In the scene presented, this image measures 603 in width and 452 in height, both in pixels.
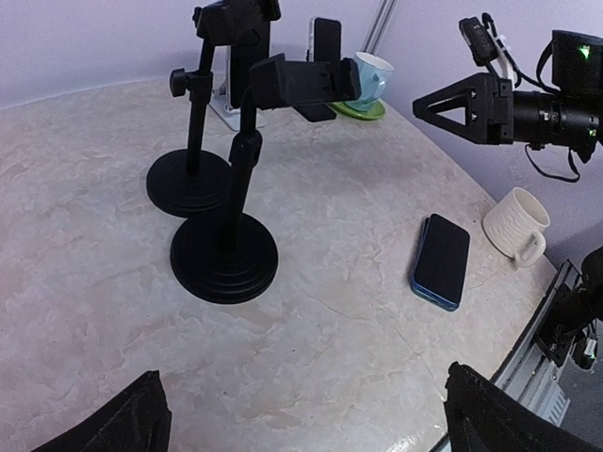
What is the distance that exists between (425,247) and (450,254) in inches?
1.62

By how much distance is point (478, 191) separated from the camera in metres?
0.61

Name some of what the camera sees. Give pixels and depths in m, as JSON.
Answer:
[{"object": "phone", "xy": [442, 261], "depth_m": 0.408}, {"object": "green saucer", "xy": [371, 112], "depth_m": 0.667}, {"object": "white mug", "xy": [517, 225], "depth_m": 0.457}]

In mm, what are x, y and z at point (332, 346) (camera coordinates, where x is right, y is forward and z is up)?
(29, 308, -116)

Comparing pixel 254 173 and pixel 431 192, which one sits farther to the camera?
pixel 431 192

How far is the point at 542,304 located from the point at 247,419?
1.601ft

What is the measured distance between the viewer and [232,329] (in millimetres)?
291

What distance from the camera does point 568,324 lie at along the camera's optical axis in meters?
0.39

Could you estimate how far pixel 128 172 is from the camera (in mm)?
379

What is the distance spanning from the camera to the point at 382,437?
255mm

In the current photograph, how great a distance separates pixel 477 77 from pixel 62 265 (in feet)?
1.42

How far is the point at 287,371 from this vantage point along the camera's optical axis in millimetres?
279

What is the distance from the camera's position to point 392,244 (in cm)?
43.0

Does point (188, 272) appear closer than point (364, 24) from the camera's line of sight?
Yes

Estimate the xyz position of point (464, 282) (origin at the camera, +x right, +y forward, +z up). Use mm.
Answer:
(226, 421, -79)

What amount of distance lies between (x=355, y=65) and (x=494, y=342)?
37.2 cm

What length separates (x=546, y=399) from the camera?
315 mm

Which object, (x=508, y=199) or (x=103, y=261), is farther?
(x=508, y=199)
